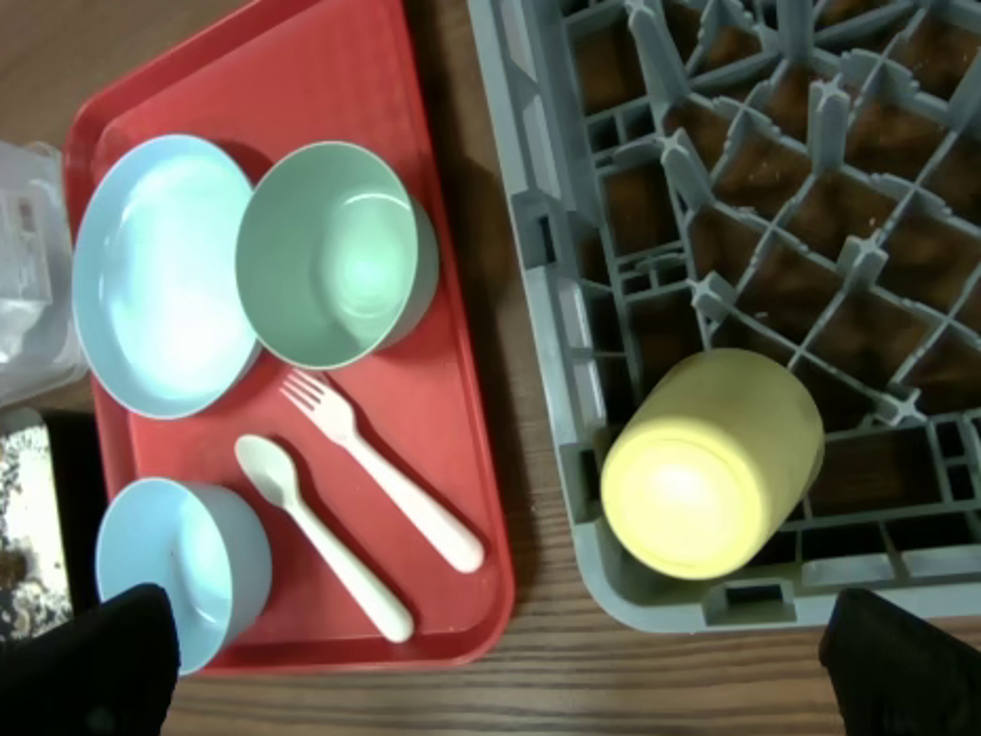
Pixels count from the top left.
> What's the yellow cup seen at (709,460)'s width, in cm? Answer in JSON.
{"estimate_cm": 6.0}
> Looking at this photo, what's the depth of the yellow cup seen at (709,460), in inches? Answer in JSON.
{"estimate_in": 8.6}
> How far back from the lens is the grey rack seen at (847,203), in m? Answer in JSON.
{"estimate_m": 0.294}
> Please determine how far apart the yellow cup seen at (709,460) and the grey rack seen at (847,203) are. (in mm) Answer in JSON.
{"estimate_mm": 152}
